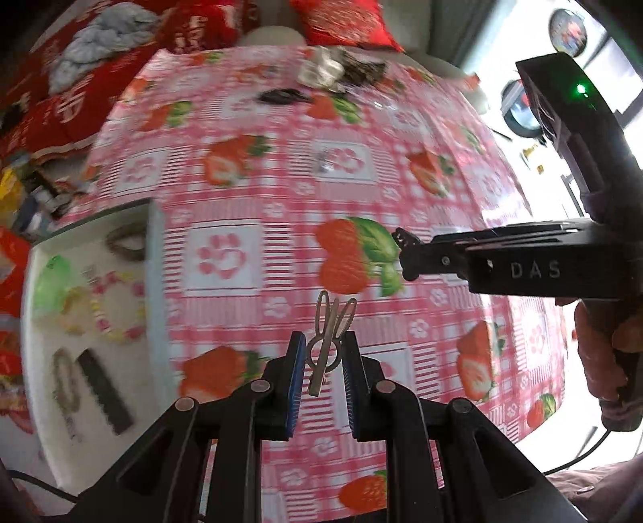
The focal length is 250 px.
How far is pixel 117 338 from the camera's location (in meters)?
0.16

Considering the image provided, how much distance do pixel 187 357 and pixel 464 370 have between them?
26.0cm

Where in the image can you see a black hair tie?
(283, 96)

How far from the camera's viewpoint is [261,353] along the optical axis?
0.19m

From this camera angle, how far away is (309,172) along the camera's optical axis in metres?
0.26

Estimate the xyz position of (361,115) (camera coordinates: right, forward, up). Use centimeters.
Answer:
(5.5, 31.5, 23.9)

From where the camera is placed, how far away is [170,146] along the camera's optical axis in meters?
0.24

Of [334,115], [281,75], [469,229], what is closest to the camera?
[469,229]

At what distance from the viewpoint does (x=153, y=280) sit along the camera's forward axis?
167 mm

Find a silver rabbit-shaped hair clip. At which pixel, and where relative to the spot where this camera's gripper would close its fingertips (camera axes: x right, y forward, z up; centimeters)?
[328,341], offset (0.3, -0.1, -0.1)

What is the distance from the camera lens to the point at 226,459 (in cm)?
4.6

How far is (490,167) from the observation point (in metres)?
0.34

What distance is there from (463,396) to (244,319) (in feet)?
0.73

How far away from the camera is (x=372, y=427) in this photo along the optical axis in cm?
6.7

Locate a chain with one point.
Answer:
(64, 386)

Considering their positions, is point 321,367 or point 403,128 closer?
point 321,367

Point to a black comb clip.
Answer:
[105, 392]

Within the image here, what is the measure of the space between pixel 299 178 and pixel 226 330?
17.0 cm

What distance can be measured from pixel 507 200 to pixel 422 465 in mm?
426

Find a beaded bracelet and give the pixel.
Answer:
(116, 310)

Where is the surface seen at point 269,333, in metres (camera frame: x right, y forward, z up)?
(-0.045, 0.195, -0.048)

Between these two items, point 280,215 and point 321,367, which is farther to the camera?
point 280,215

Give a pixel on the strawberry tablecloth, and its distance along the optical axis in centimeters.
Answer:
(248, 192), 23.5 centimeters
